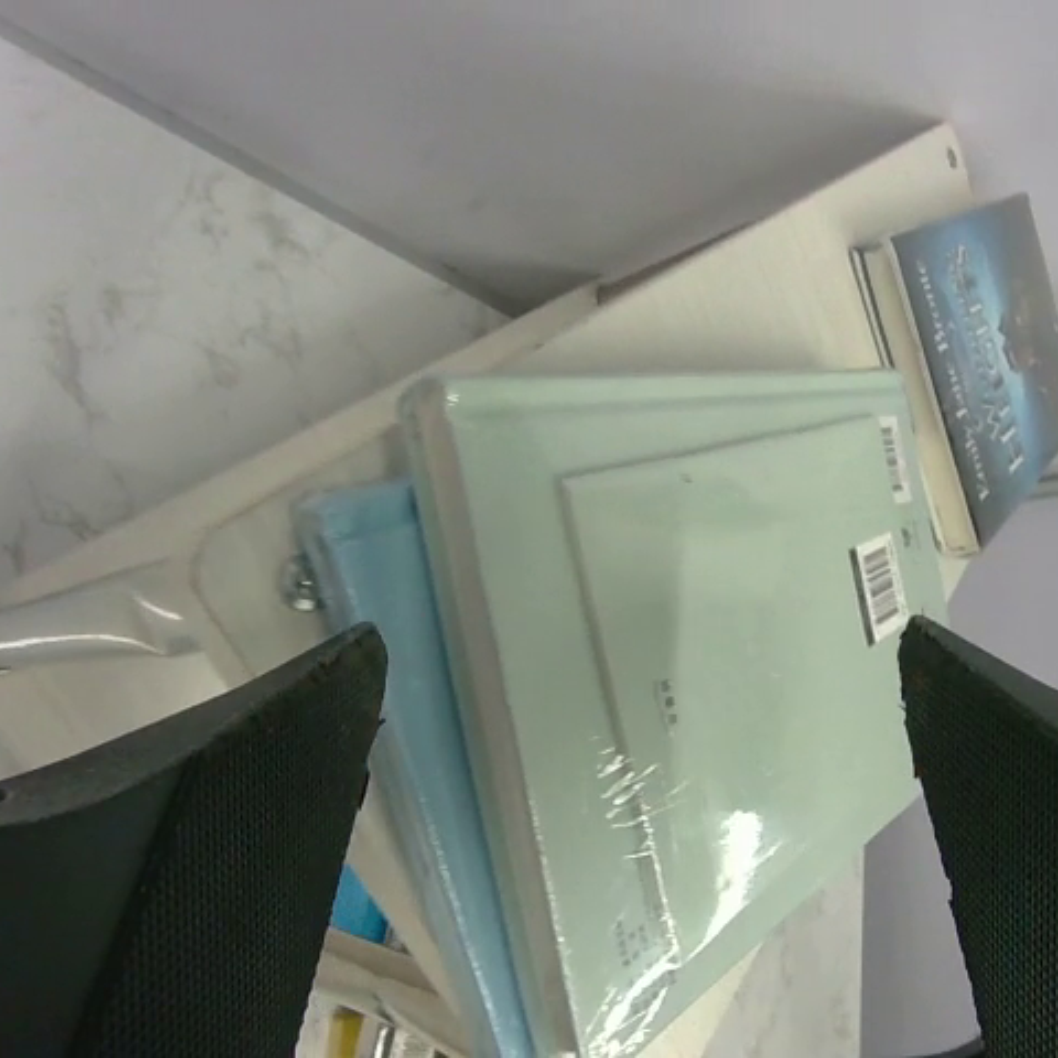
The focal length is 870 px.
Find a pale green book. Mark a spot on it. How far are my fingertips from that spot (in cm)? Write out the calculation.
Where the fingertips would meet: pixel (635, 639), depth ≈ 14.9 cm
Pale green book: pixel (684, 563), depth ≈ 22.0 cm
Forward = object depth - fingertip depth = 22.0 - 14.9 = 7.1 cm
Right of the fingertips ≈ 1.2 cm
Down from the fingertips ≈ -1.1 cm
Distance = √(forward² + right² + down²) = √(7.1² + 1.2² + (-1.1)²) = 7.3 cm
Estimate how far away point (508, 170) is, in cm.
56.3
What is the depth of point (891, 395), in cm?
32.5
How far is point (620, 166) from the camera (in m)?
0.551
